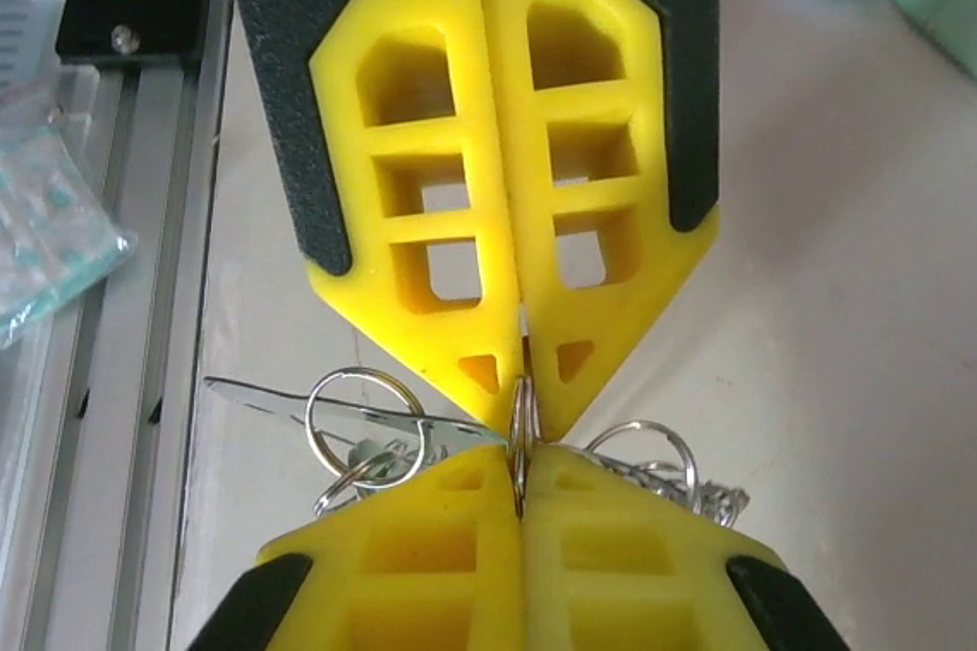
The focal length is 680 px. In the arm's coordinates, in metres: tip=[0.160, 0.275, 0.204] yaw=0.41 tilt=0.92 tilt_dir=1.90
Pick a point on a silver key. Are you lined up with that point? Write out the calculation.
Silver key: pixel (291, 406)
Going straight down, the gripper lands at: (466, 535)
Offset right in the image ≈ -0.075 m
Offset up in the image ≈ 0.049 m
Image right, in the arm's axes = (cos(yaw), sin(yaw)) = (cos(0.41), sin(0.41)) = (0.917, 0.399)
Image up, in the arm's axes = (-sin(yaw), cos(yaw)) = (-0.399, 0.917)
Move = offset right · image right + offset up · image up = -0.075 · (0.917, 0.399) + 0.049 · (-0.399, 0.917) = (-0.088, 0.015) m
Goal = tip + move = (0.160, 0.275) + (-0.088, 0.015) = (0.072, 0.290) m
Length of the move = √((-0.088)² + 0.015²) = 0.089 m
Lined up (within 0.02 m)? 0.089 ≥ 0.02, so no
